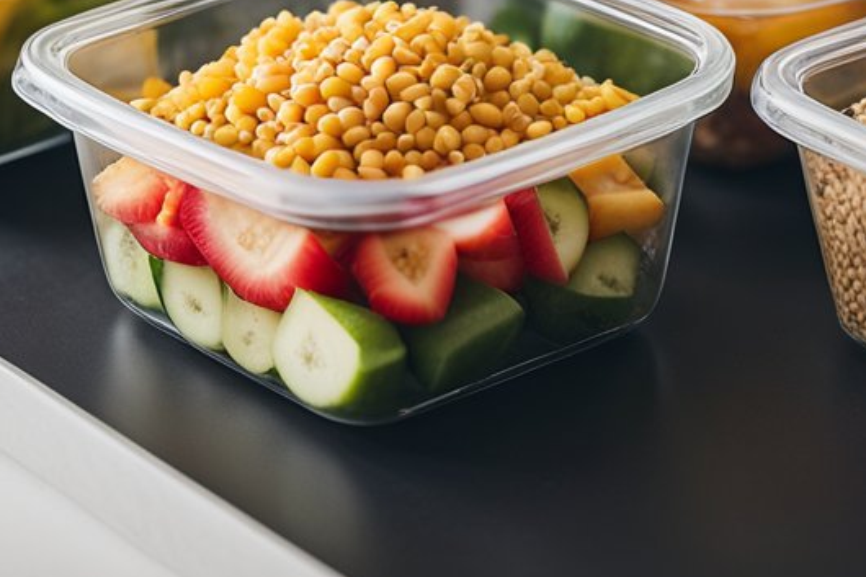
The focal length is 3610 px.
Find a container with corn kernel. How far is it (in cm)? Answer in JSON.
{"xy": [384, 165], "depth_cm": 84.7}
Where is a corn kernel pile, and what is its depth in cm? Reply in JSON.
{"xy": [376, 93], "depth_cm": 86.2}
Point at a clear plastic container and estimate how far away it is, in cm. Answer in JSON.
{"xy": [368, 206], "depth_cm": 82.6}
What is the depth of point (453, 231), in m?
0.842
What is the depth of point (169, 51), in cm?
94.0
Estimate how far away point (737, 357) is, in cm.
88.6
